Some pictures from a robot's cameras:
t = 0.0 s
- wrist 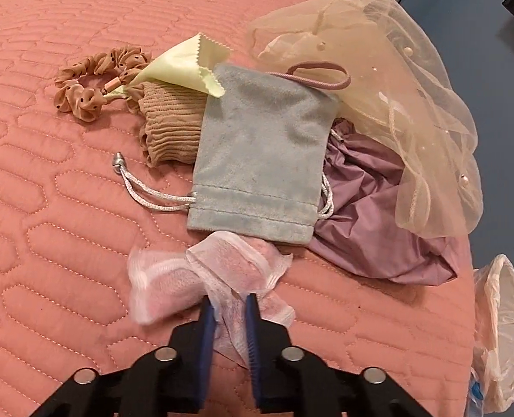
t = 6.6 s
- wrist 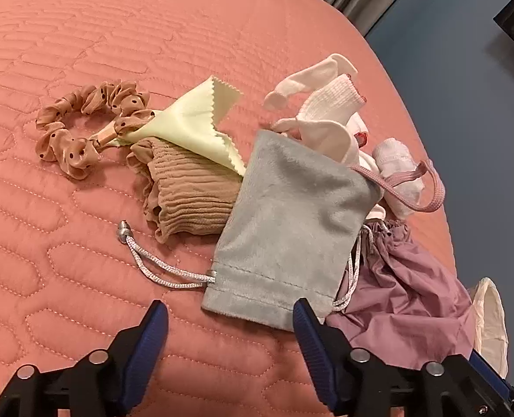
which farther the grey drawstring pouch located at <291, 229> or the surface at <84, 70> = surface at <84, 70>
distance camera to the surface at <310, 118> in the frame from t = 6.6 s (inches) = 6.5
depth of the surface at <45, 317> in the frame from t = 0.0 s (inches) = 3.5
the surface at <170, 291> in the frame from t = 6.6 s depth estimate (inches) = 4.8
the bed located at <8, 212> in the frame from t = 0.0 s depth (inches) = 4.0
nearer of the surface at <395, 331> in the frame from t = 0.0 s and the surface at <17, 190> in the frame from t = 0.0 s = surface at <17, 190> in the frame from t = 0.0 s
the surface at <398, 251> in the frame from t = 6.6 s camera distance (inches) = 5.8
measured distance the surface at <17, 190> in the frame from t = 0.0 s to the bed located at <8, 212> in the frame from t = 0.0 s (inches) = 0.6
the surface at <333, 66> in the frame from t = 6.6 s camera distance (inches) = 6.9
